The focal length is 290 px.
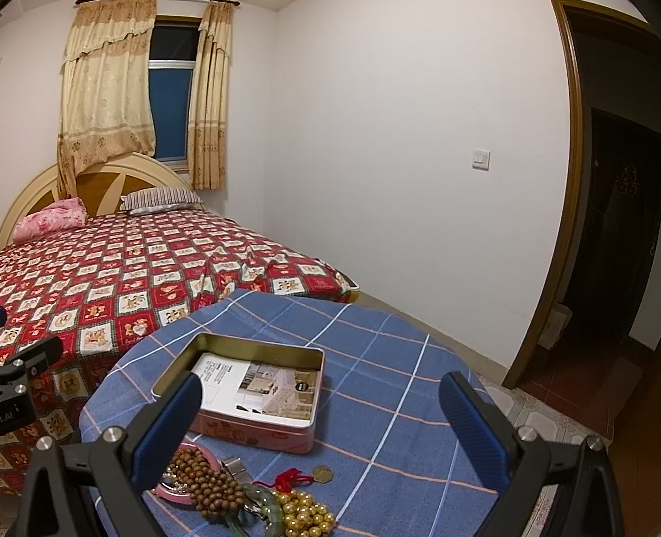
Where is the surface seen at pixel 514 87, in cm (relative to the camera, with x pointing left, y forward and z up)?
(-87.8, 93.2, 88.0)

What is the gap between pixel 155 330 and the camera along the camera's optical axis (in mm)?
480

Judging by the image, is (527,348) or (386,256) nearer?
(527,348)

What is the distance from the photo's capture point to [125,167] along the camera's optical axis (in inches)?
68.20

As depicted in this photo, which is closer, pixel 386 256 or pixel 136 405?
pixel 136 405

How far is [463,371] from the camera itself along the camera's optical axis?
419 mm

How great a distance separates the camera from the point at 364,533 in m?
0.176

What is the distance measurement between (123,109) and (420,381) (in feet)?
8.358

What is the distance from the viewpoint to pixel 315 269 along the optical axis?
869mm

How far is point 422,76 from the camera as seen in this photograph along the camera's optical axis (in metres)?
1.277

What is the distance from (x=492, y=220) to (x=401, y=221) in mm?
554

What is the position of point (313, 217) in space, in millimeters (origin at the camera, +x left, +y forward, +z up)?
(129, 2207, 400)

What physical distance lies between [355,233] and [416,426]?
1652 mm

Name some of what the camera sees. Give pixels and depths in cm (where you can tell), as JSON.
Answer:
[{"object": "doorway", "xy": [618, 231]}, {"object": "green jade bangle", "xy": [257, 519]}, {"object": "red-corded coin", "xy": [322, 475], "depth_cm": 24.5}, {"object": "blue checked tablecloth", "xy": [396, 394], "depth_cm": 37.6}, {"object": "open pink tin", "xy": [252, 394], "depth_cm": 35.2}]

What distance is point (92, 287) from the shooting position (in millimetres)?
573

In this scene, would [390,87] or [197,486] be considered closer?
[197,486]

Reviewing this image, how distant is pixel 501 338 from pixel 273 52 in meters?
3.070

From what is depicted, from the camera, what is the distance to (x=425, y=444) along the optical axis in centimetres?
28.6
